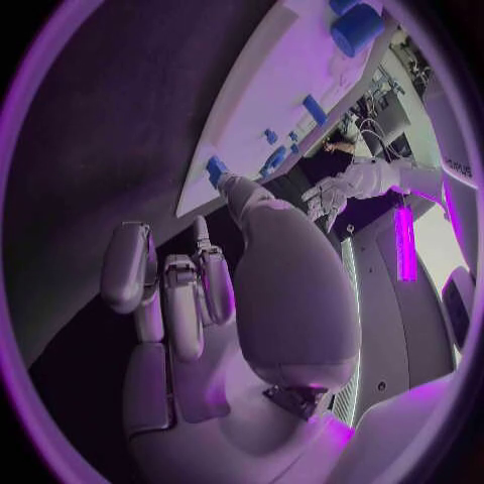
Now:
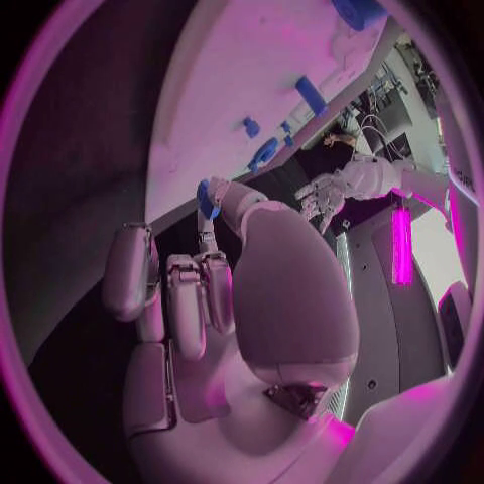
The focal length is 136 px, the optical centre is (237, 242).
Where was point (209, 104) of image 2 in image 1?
[247, 118]
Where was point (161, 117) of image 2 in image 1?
[212, 123]
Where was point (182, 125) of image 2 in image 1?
[228, 131]
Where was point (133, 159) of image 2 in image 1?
[182, 154]
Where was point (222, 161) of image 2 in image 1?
[242, 165]
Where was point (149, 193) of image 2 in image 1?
[187, 186]
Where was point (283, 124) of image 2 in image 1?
[291, 134]
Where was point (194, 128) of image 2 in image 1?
[234, 134]
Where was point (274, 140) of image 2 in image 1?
[283, 148]
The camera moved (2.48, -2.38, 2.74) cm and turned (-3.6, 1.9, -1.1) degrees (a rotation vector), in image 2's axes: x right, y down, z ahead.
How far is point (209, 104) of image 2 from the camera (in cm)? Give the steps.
Same point in image 1: (247, 118)
Lens distortion: too large to triangulate
Estimated depth ≈ 6.8 cm
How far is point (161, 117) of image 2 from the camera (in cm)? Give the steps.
Same point in image 1: (212, 123)
Lens distortion: too large to triangulate
Estimated depth ≈ 6.4 cm
